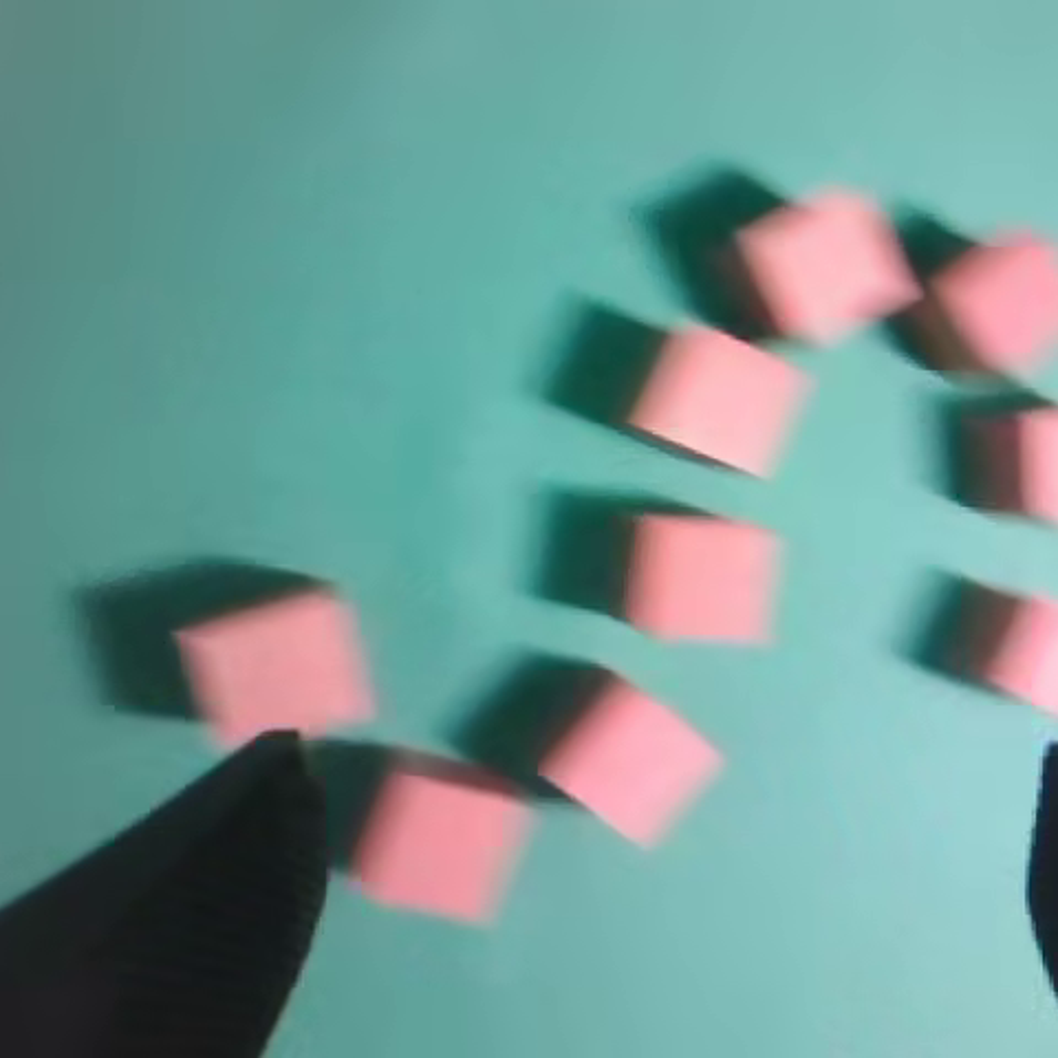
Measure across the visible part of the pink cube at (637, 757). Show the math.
Actual size ≈ 3.1 cm
Edges: (593, 811), (673, 714)
Size in the image = √((673 − 593)² + (811 − 714)²) = 126 px
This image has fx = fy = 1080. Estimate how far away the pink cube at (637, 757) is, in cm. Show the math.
Depth = focal length × actual size ÷ size in the image = 1080 × 3.1 ÷ 126 = 26.6 cm
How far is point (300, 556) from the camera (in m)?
0.27
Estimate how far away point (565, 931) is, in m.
0.30
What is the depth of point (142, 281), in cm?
25.6
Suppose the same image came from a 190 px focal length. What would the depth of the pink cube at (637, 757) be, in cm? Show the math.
Depth = focal length × actual size ÷ size in the image = 190 × 3.1 ÷ 126 = 4.7 cm
